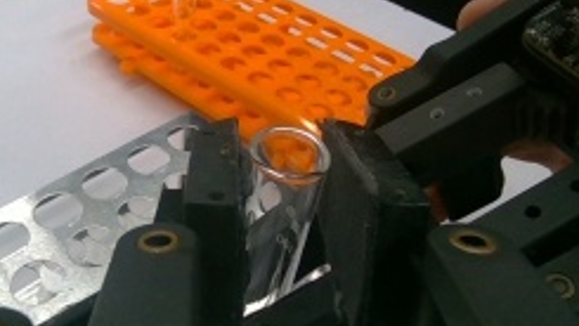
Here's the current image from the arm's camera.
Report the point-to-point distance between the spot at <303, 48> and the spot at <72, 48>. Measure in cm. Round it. ~19 centimetres
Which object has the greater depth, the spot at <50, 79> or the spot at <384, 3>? the spot at <384, 3>
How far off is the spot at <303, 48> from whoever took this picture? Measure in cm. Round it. ~37 centimetres
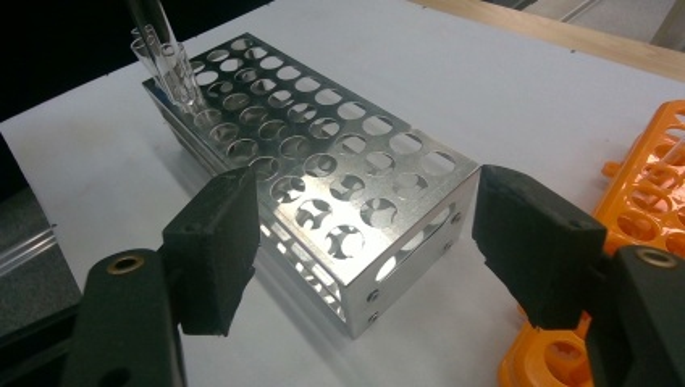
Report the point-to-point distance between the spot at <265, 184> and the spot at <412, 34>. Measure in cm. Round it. ~33 centimetres
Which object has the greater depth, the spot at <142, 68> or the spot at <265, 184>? the spot at <142, 68>
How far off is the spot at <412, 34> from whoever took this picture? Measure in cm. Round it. ~43 centimetres
